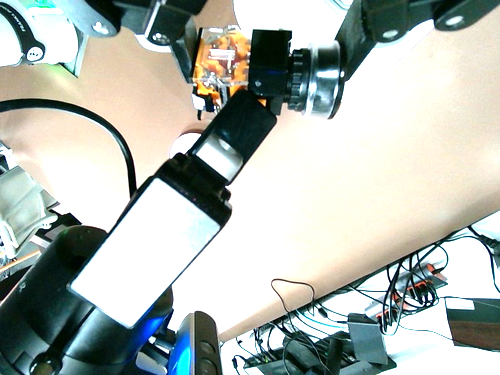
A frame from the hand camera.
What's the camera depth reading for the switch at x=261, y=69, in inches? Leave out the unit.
5.0

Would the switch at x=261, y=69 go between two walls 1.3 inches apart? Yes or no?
Yes

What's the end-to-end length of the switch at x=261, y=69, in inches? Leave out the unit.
1.1

